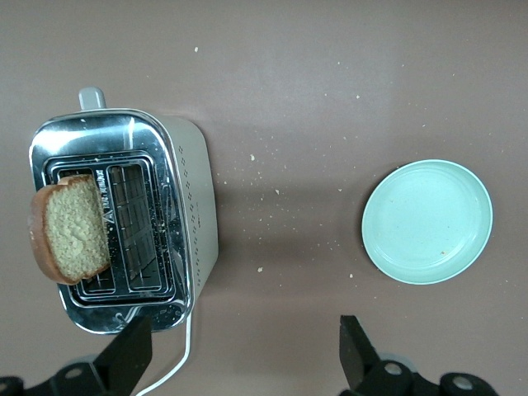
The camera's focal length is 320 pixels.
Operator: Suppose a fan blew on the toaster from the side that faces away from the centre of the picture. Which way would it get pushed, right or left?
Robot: Right
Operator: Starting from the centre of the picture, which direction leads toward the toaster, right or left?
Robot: Left
